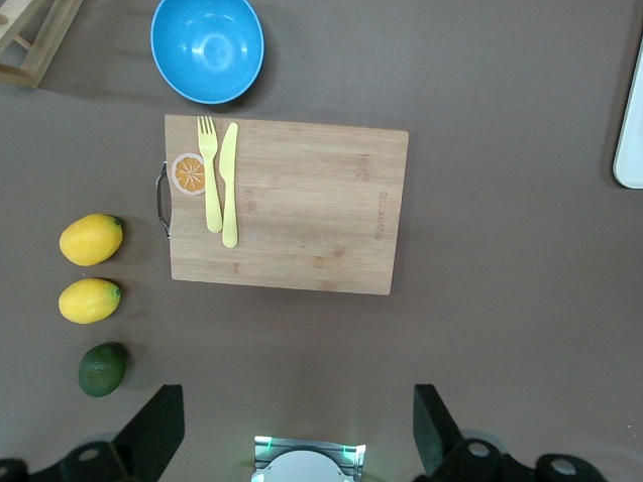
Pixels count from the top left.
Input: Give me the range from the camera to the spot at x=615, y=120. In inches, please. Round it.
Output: 21 inches
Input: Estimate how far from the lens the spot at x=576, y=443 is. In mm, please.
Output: 659 millimeters
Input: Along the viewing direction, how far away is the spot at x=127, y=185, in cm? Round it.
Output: 56 centimeters
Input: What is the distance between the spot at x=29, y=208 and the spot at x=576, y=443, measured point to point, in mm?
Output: 954 millimeters
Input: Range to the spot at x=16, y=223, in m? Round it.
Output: 0.57 meters
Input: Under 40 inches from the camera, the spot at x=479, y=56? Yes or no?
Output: Yes
